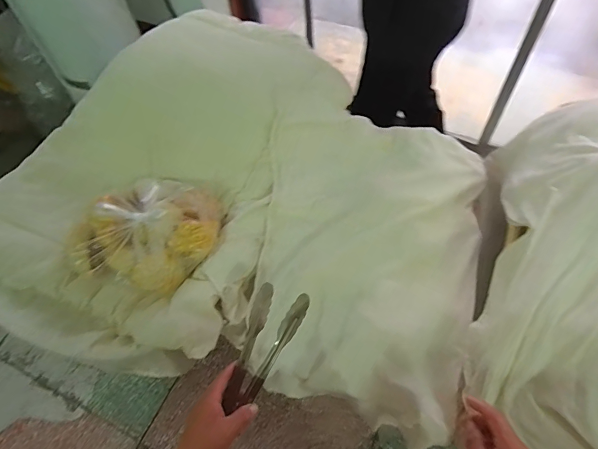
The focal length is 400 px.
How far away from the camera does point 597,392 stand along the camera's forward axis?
1.649ft

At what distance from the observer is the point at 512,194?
0.794 metres

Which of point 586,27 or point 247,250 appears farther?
point 586,27

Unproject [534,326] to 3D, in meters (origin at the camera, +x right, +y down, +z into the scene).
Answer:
(0.322, 0.139, 0.554)

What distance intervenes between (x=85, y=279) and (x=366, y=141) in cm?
64.8

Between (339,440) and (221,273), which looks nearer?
(221,273)

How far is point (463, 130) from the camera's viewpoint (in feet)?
6.706

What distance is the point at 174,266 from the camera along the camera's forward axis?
2.473ft

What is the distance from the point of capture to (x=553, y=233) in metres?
0.609

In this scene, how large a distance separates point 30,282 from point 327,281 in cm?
57.8

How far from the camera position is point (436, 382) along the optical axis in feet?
2.180

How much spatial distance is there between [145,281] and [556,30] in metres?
2.528

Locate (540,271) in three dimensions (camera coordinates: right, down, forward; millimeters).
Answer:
(349, 69, 584)

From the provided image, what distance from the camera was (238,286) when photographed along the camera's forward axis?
74.0 centimetres

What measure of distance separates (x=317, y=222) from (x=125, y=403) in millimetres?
1194

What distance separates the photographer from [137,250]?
731 mm

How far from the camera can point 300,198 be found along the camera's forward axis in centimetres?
82.9

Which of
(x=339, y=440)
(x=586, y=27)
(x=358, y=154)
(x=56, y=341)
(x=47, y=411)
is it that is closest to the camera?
(x=56, y=341)

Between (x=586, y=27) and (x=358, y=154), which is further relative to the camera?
(x=586, y=27)

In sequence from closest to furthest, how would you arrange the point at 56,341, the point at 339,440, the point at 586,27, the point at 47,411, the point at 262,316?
the point at 262,316 → the point at 56,341 → the point at 339,440 → the point at 47,411 → the point at 586,27

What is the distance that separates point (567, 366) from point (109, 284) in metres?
0.761

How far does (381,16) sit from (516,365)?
1.045 m

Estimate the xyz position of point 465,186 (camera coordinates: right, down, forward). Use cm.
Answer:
(33.4, -7.7, 81.2)
